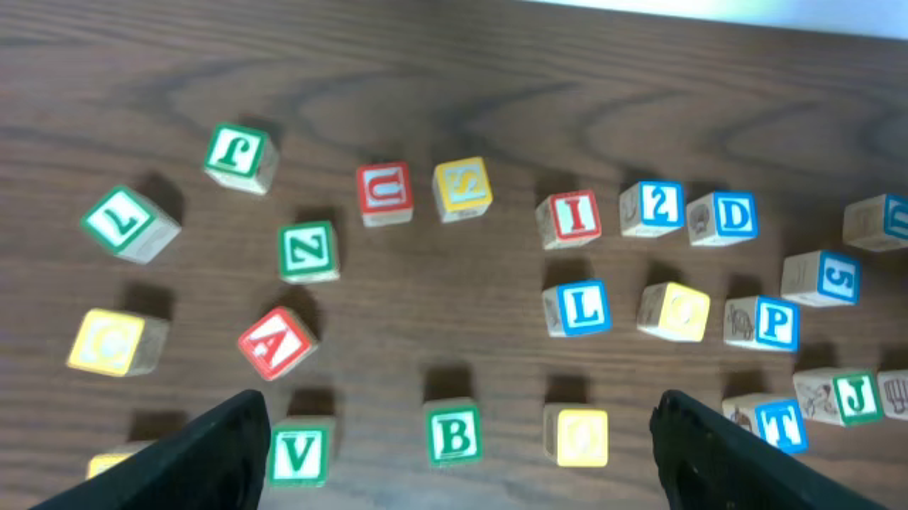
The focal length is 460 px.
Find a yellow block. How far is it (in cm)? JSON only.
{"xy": [582, 422], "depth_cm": 26.4}
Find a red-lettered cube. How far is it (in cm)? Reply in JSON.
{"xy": [278, 342], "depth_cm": 25.1}
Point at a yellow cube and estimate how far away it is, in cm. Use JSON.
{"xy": [461, 189], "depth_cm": 28.0}
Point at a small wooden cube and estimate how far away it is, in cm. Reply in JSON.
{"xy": [128, 224], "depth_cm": 25.1}
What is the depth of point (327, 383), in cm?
27.8
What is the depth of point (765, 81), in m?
0.360
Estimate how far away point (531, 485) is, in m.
0.283
